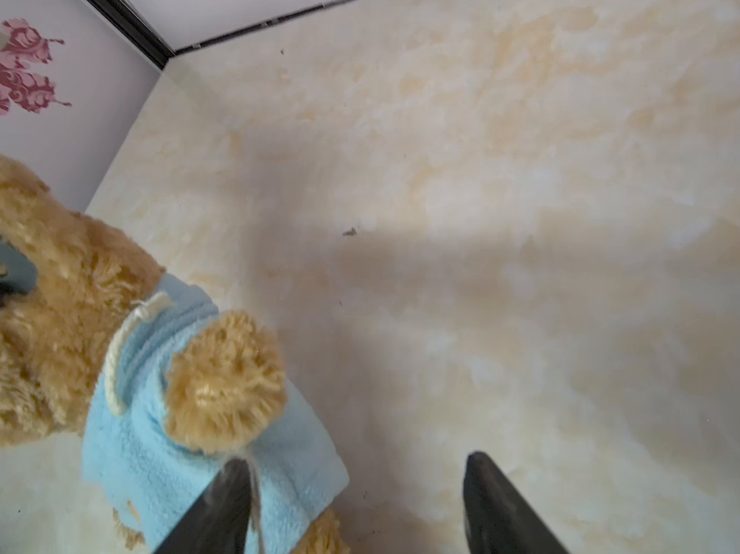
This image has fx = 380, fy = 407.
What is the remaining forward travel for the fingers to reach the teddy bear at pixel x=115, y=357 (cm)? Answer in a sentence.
Along the gripper's pointing direction, the teddy bear at pixel x=115, y=357 lies ahead of the fingertips by 6.5 centimeters.
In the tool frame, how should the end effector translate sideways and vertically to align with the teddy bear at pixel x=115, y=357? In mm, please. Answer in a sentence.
Aligning the claw with the teddy bear at pixel x=115, y=357 in the gripper's frame takes 99 millimeters left and 21 millimeters down.
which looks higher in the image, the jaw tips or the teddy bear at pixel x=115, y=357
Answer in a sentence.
In the image, the teddy bear at pixel x=115, y=357 appears higher than the jaw tips.
